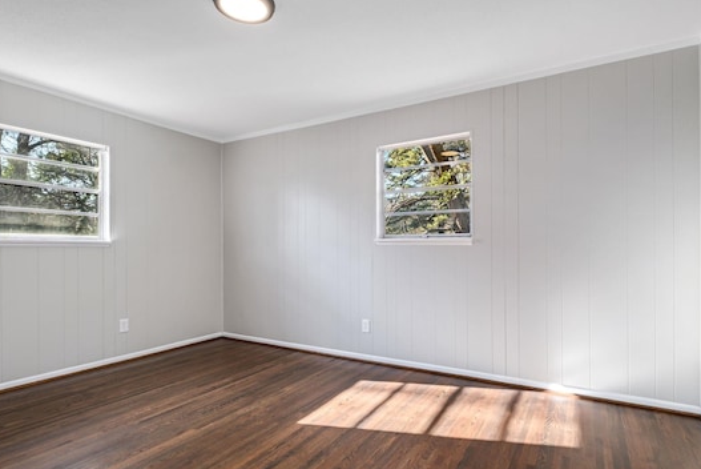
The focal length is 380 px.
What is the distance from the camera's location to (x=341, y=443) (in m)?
2.24

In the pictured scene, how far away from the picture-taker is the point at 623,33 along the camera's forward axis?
2.59 metres

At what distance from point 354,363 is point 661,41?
3.64 m

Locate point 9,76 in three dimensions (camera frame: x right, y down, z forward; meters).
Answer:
(-2.83, -1.30, 3.35)

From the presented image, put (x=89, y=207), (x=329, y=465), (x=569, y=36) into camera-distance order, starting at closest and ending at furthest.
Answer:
(x=329, y=465) → (x=569, y=36) → (x=89, y=207)

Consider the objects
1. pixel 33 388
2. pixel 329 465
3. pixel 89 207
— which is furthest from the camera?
pixel 89 207

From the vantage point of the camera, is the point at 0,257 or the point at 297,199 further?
the point at 297,199

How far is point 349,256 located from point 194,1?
2.56 metres

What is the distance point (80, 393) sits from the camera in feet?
10.3

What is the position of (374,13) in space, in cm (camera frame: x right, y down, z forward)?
(15, -135, 243)

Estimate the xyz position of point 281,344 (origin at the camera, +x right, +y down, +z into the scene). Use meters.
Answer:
(-0.83, 1.33, 4.59)

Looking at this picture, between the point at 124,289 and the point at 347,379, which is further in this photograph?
the point at 124,289

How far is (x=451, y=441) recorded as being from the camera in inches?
87.4

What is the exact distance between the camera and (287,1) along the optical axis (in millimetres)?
2328

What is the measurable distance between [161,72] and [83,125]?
49.2 inches

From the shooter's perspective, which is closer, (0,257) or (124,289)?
(0,257)

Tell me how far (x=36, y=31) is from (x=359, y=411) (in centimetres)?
336

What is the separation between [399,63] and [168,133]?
2.97m

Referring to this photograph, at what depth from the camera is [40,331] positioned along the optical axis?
136 inches

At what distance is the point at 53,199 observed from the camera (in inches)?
146

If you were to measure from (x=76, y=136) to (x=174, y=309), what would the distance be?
2.05 m

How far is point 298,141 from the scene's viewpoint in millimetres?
4558

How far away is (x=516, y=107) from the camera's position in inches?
127
